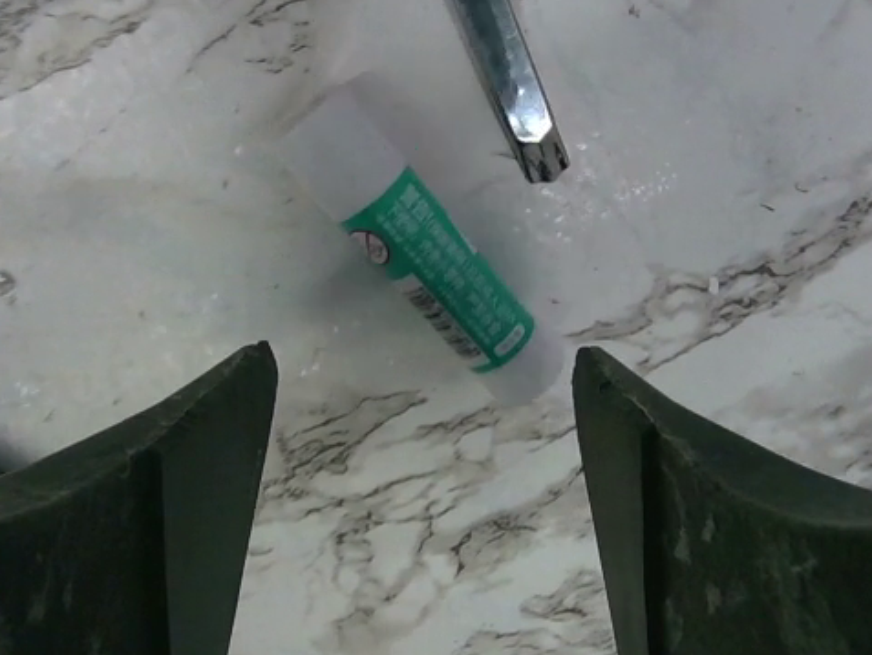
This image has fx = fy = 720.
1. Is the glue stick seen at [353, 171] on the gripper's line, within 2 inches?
yes
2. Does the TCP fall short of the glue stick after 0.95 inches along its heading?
yes
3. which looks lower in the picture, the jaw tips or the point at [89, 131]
the jaw tips
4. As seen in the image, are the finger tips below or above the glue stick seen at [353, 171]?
below
